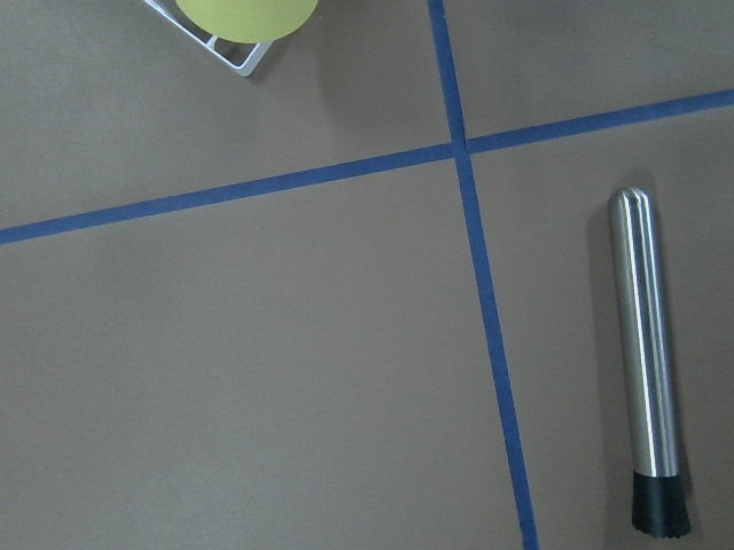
Is the separation between the surface at (156, 458) and the camera under 20 centimeters? (yes/no)
No

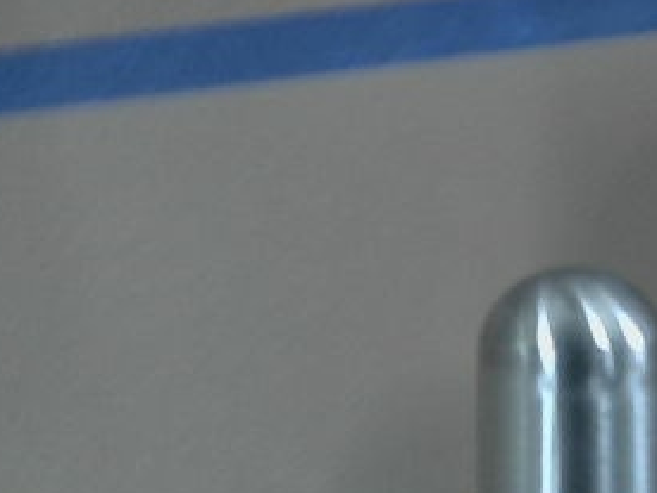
Is the separation between the surface at (579, 3) and the camera under 7.1 centimeters? (yes/no)
No

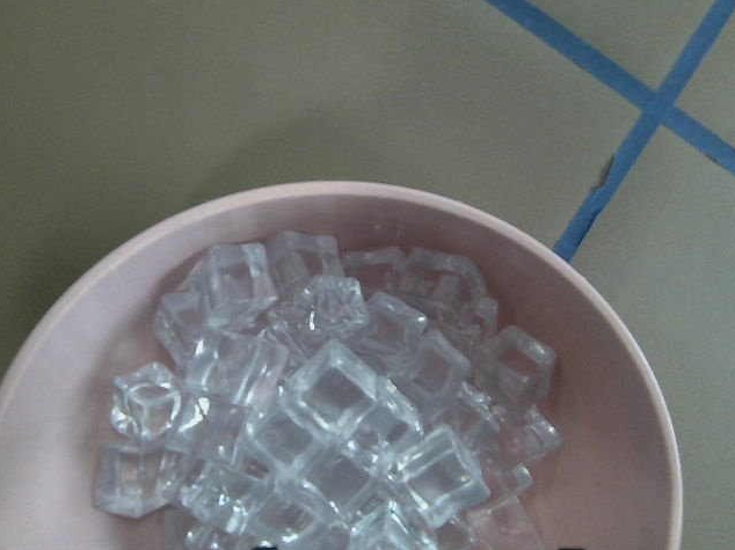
Is the separation between the surface at (350, 22) and the camera under 39 centimeters? (yes/no)
Yes

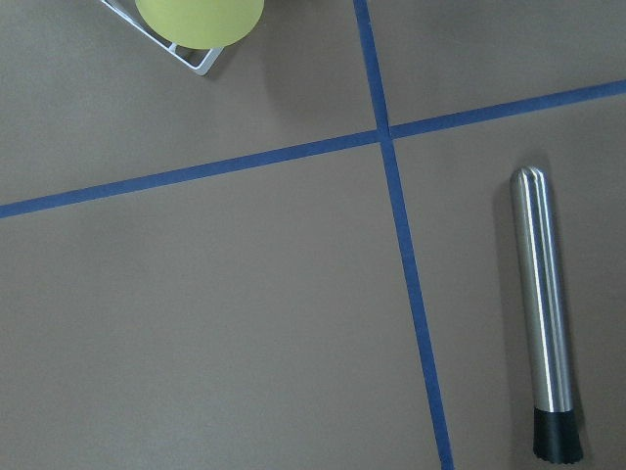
Is the separation between the surface at (582, 102) and the camera under 60 centimeters? (yes/no)
Yes

